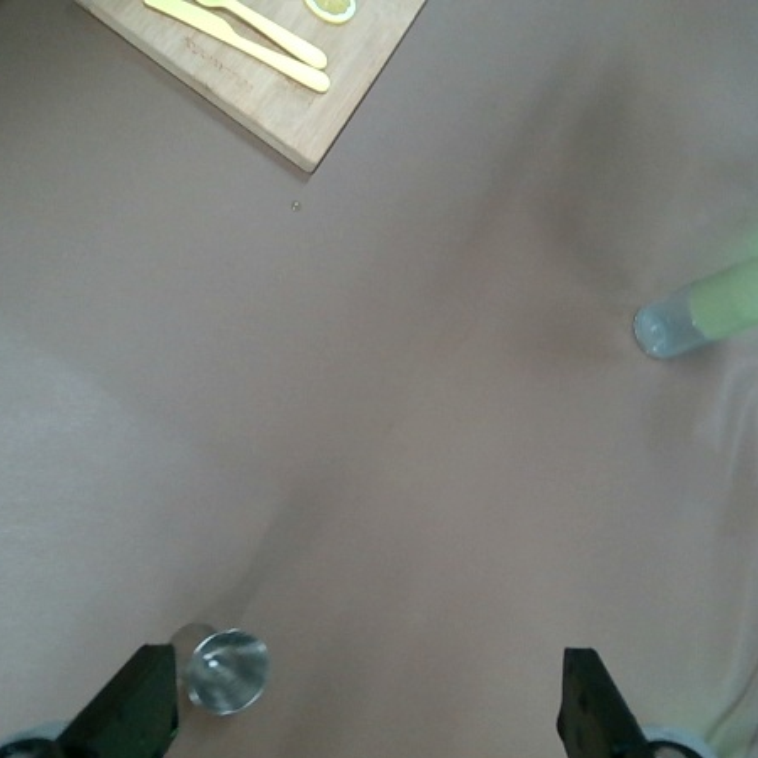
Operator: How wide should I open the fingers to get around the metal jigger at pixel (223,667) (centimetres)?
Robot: I'd say 4.8 cm.
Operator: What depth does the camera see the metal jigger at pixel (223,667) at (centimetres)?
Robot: It's roughly 39.1 cm from the lens.
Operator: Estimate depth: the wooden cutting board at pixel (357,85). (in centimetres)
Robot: It's 66.1 cm away.
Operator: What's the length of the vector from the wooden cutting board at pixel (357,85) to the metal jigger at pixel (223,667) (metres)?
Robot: Roughly 0.559 m in a straight line.
